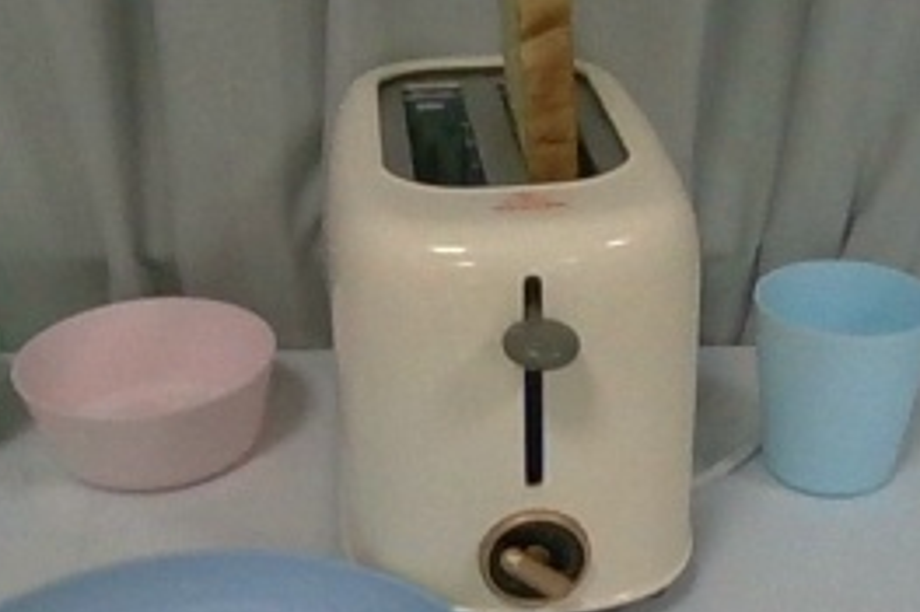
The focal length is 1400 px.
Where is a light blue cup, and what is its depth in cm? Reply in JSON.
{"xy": [862, 382], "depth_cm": 56.6}
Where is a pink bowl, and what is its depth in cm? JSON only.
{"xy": [110, 372], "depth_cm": 67.5}
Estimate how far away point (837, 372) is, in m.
0.565
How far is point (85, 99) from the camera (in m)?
0.632
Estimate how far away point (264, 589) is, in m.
0.526
